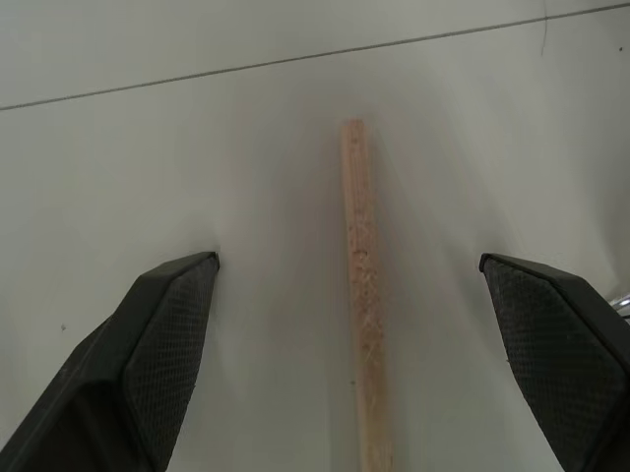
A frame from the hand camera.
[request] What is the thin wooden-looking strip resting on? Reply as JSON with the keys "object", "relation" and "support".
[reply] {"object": "thin wooden-looking strip", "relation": "on", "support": "pale flat surface"}
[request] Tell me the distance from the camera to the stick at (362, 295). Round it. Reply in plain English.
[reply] The stick at (362, 295) lies at roughly 10 cm from the camera.
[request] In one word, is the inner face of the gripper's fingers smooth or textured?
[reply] Textured
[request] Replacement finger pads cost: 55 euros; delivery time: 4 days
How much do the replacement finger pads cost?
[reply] The replacement finger pads cost 55 euros.
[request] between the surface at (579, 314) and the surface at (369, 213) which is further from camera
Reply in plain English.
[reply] Between the surface at (369, 213) and the surface at (579, 314), the one that lies farther from the camera is the surface at (369, 213).
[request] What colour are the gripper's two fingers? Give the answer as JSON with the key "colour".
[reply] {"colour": "black"}
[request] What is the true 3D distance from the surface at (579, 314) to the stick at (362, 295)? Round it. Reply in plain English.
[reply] The direct distance between the surface at (579, 314) and the stick at (362, 295) works out to 5 cm.
